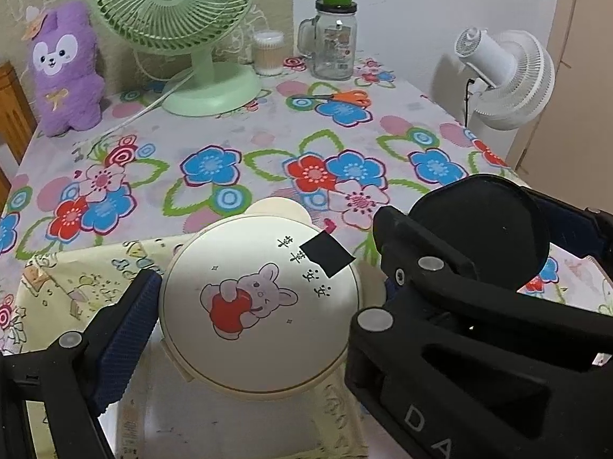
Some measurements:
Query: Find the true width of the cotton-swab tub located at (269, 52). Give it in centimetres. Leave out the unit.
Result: 6.4
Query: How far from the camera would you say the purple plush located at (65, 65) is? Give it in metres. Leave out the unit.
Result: 0.423
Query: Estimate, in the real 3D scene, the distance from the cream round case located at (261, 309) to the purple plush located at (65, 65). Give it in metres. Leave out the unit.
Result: 0.512
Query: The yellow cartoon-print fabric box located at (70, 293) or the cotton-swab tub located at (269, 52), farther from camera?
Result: cotton-swab tub
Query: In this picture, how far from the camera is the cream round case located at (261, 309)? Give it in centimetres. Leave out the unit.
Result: 10.8
